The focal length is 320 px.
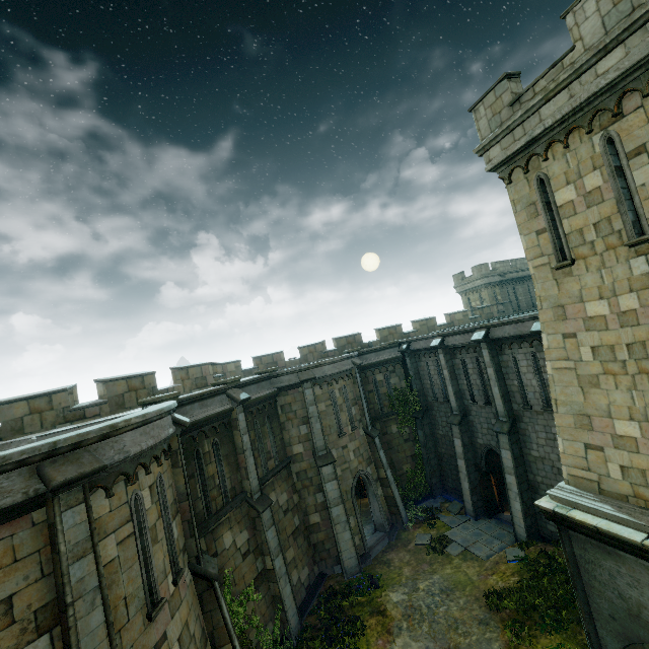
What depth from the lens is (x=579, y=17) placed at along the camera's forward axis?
7.13 meters

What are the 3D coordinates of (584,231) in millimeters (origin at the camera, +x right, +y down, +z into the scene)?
(6387, -2279, 7969)

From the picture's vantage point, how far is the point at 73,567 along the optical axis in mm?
5652

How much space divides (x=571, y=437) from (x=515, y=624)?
713 centimetres

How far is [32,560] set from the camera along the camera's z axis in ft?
17.9

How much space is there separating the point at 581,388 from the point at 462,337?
9245 millimetres

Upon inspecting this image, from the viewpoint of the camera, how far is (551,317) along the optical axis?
901 cm

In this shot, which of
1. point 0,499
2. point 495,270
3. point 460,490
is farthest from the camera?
point 495,270

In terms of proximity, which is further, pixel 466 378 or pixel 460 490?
pixel 460 490

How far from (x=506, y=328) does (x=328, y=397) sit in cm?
957

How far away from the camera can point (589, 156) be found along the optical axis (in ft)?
25.0

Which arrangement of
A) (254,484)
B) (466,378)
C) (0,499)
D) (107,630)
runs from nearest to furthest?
1. (0,499)
2. (107,630)
3. (254,484)
4. (466,378)

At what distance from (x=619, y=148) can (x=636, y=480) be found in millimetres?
7531

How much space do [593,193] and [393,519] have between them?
18.4m

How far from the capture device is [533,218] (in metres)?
9.03

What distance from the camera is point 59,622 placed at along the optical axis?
5562 millimetres

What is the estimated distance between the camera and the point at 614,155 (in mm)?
7320

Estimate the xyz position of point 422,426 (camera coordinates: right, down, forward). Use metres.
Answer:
(6.45, 6.72, 21.39)

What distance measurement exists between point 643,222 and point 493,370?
33.0ft

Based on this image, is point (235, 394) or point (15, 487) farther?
point (235, 394)

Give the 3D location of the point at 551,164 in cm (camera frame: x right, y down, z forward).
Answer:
(586, -413, 839)

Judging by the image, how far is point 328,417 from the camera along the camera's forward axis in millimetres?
17766

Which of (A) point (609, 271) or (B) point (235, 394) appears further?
(B) point (235, 394)
